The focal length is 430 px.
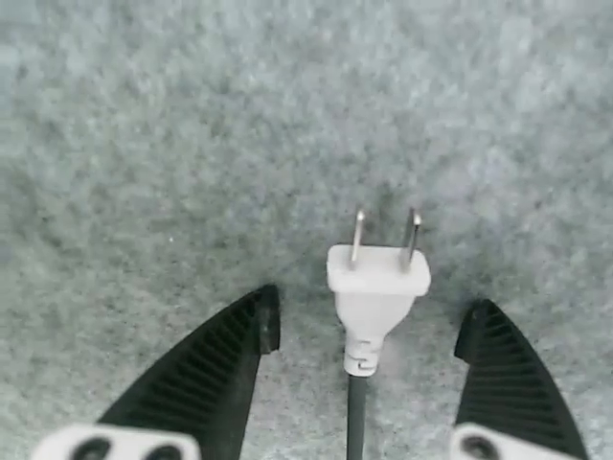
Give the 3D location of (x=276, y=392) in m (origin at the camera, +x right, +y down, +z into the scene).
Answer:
(-0.012, 0.051, 0.136)

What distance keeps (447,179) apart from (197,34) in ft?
0.21

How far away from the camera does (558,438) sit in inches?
3.02

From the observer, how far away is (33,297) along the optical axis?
12.2cm

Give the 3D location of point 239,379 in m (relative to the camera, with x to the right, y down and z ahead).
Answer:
(-0.017, 0.032, 0.095)

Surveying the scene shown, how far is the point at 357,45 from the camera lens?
91 millimetres

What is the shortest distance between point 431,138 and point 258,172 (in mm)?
41

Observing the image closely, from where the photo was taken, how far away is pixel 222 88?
3.78 inches

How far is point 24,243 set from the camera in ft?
0.38

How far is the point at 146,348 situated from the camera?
0.13m

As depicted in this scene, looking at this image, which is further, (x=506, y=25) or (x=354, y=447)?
(x=354, y=447)

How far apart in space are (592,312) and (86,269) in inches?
5.47

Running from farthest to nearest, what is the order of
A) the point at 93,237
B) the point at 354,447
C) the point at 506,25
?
the point at 354,447, the point at 93,237, the point at 506,25

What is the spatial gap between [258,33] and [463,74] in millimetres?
45

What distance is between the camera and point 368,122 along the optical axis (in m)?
0.10

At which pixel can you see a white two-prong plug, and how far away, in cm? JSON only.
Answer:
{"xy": [377, 277], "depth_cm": 10.2}

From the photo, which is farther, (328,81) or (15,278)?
(15,278)

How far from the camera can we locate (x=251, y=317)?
107 millimetres
